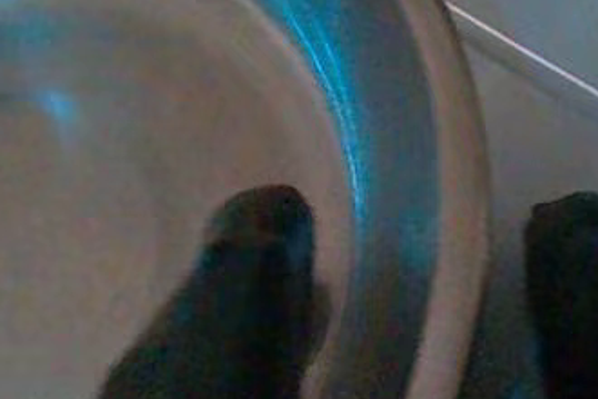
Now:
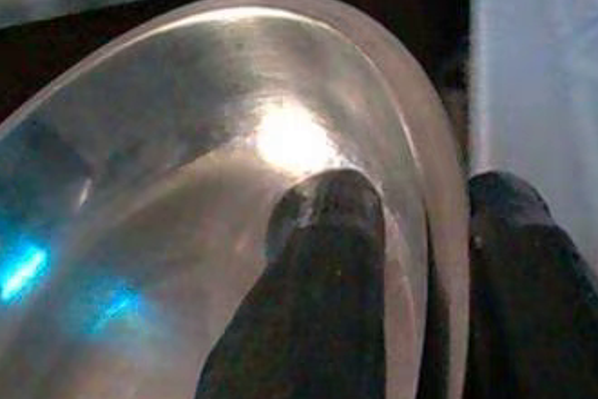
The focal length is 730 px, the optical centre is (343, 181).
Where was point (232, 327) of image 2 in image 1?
on the gripper
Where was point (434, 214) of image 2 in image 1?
moved
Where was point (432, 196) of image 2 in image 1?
moved
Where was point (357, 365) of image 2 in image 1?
on the gripper
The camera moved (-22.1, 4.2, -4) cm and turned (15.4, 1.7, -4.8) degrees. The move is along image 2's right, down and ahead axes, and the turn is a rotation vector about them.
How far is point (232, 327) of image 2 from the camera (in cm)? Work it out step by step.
Match in image 1: it moves with the camera, so can't triangulate
Estimated depth ≈ 7.0 cm
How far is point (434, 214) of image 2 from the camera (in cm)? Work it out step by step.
Match in image 1: it moved, so can't triangulate
Estimated depth ≈ 8.5 cm
